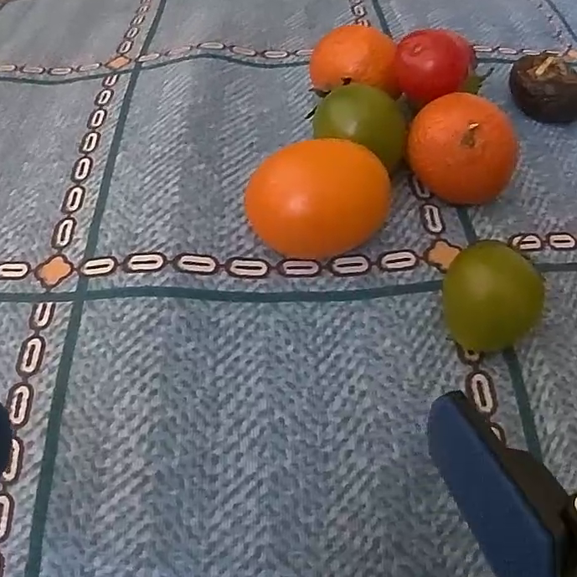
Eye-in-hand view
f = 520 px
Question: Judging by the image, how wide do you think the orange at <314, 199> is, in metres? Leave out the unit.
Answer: 0.044

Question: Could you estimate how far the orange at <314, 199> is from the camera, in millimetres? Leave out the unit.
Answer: 142

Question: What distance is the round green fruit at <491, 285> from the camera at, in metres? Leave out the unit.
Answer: 0.119

